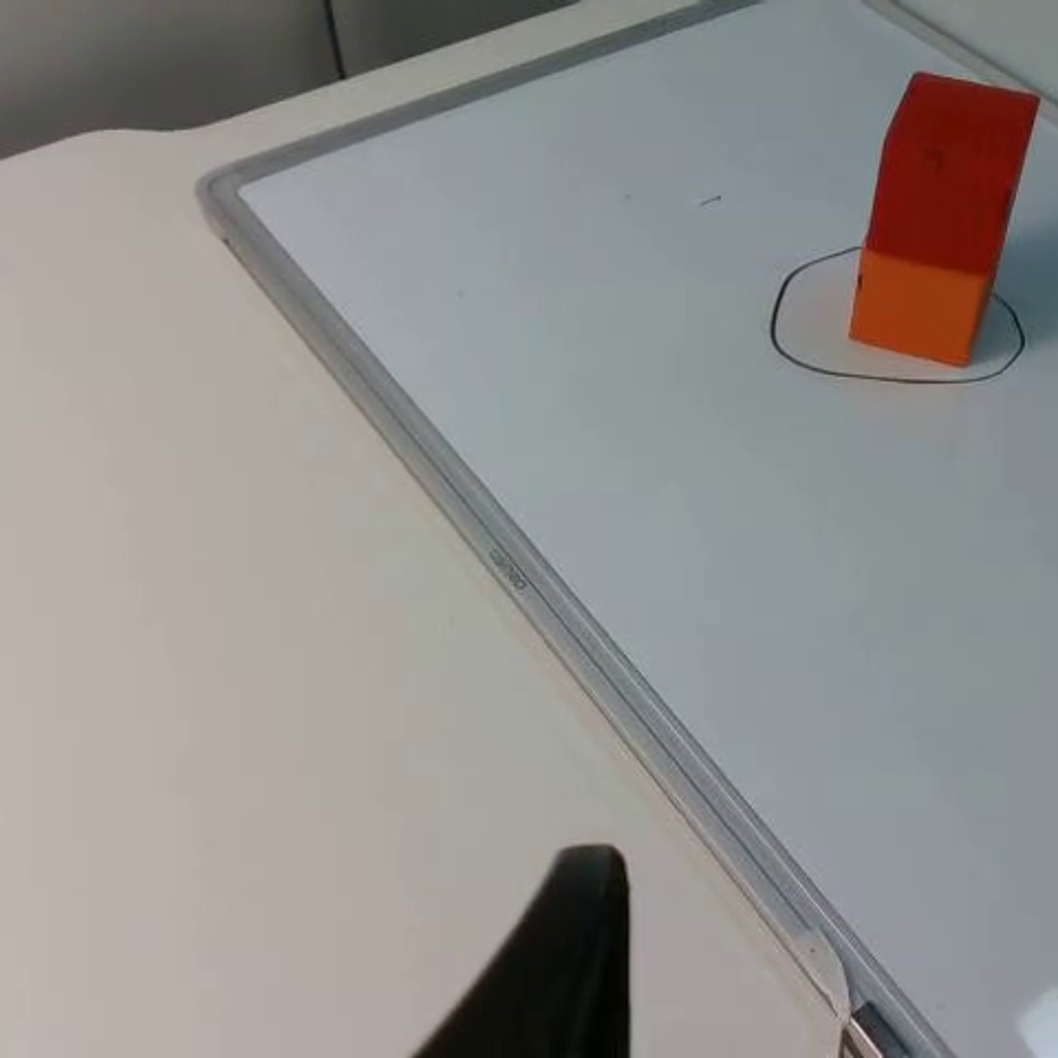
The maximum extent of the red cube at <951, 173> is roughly 10.8 centimetres.
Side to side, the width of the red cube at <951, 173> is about 5.1 centimetres.
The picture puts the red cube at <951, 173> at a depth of 50.0 centimetres.
